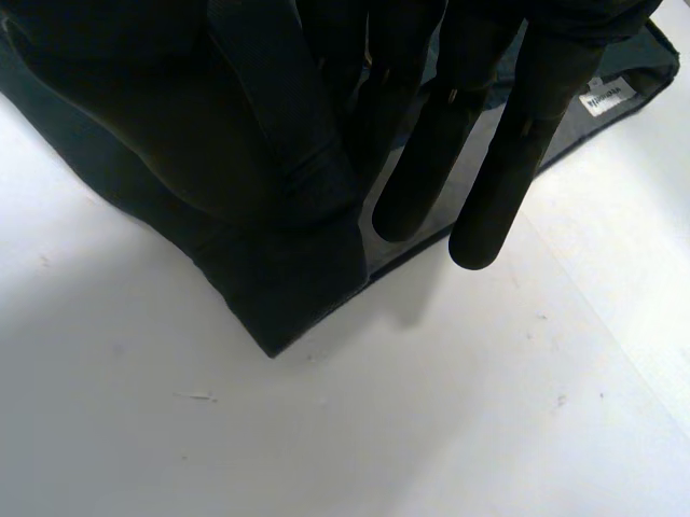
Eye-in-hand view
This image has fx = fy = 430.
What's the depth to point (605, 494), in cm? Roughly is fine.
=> ~16 centimetres
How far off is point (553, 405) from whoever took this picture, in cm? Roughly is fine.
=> ~17 centimetres
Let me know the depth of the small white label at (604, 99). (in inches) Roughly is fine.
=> ~11 inches
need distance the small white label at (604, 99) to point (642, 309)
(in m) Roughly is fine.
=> ~0.16 metres
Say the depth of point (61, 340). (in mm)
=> ~113 millimetres
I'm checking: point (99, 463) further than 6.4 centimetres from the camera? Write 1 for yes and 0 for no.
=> 1
